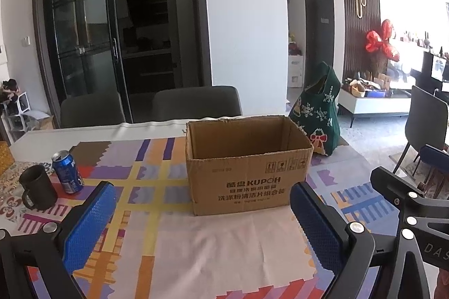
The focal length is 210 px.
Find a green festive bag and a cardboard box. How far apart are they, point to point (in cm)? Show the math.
Green festive bag: pixel (313, 111), depth ~ 52.5 cm
Cardboard box: pixel (242, 164), depth ~ 35.2 cm
Gap across the image ~ 25.6 cm
Depth gap = 52.5 - 35.2 = 17.3 cm
Total distance = sqrt(gap across the image**2 + depth gap**2) = sqrt(25.6**2 + 17.3**2) = 30.9 cm
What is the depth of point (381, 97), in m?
1.921
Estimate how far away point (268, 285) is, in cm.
25.6
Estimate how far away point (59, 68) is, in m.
1.619
